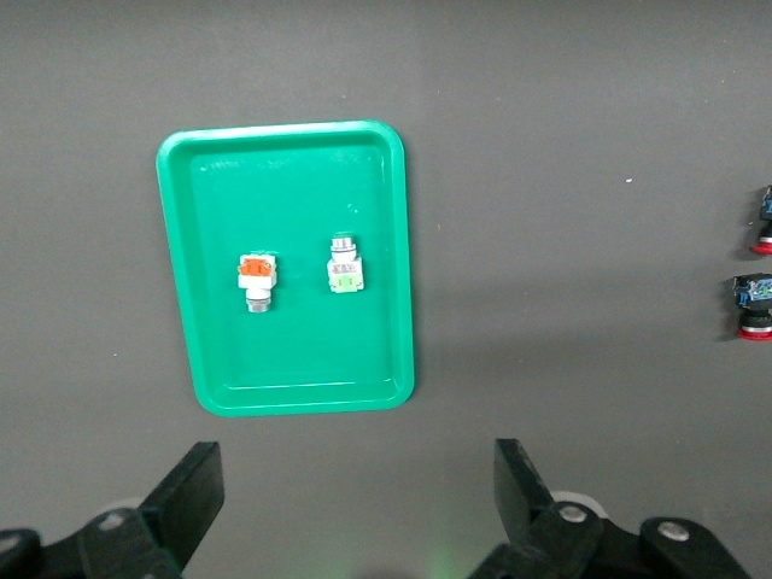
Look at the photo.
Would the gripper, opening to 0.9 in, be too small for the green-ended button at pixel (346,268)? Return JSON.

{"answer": true}

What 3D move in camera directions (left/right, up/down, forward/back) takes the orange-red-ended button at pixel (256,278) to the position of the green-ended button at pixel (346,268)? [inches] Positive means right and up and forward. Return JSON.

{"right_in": 4.0, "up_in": 0.4, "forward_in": -0.1}

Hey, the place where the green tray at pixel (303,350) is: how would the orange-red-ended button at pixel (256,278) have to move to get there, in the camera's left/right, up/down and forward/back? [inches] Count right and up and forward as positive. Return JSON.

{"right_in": 1.7, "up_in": -3.4, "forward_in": 2.1}

